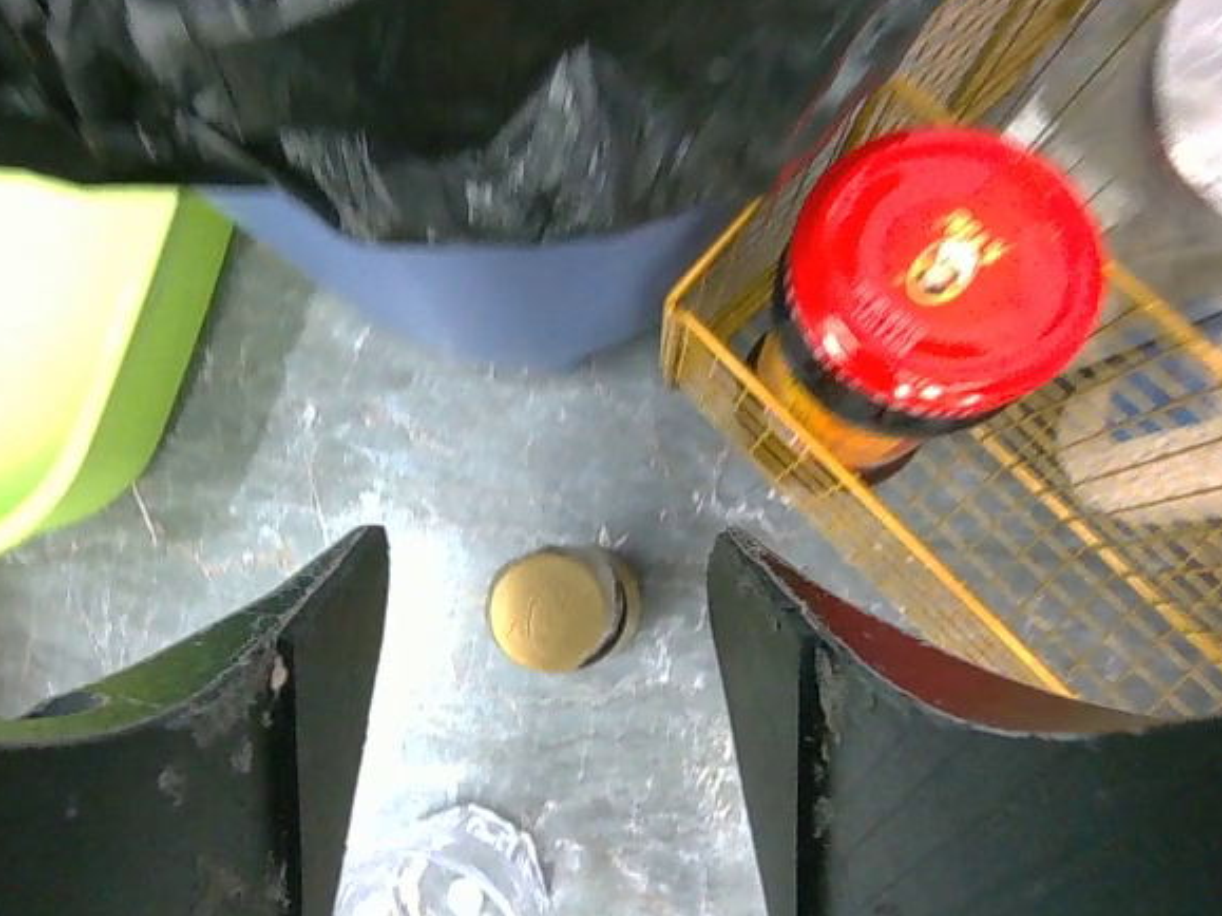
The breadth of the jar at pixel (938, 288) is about 0.090 m.
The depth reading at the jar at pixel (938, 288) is 0.175 m.
